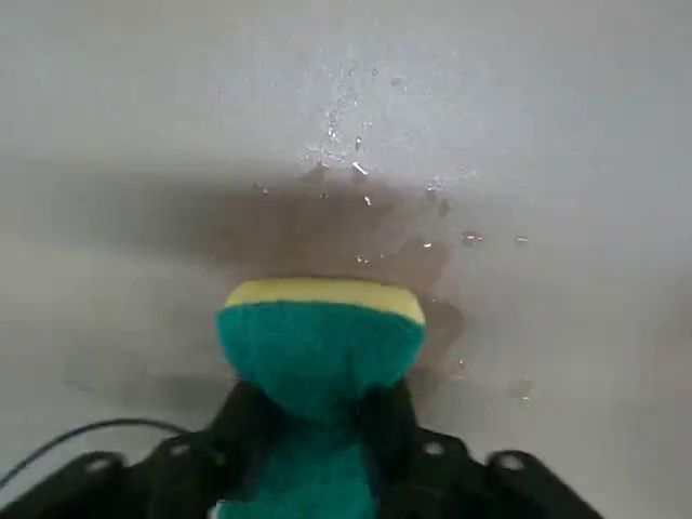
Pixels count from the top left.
Could you check which is nearer to the camera, point column 213, row 37 or point column 431, row 416? Reply in plain English.
=> Point column 213, row 37 is closer to the camera.
Could you check which is nearer to the camera, point column 402, row 307 or point column 103, row 364? Reply in plain English.
=> Point column 402, row 307 is closer to the camera.
How far apart are point column 402, row 307 and point column 213, row 37 in real space, point to point? Reply in plain English.
=> Roughly 11.1 cm in a straight line.
What's the camera depth reading for point column 580, row 221? Reply in plain English.
=> Maybe 15.7 cm.
Camera-to-point column 580, row 217 range? Reply in plain English.
=> Maybe 15.7 cm.
What is the depth value of point column 144, row 188? Reply in plain English.
=> Roughly 15.1 cm from the viewpoint.
What's the length of the vector from point column 144, row 188 to point column 580, row 221? Reply in plain English.
=> Close to 16.2 cm.
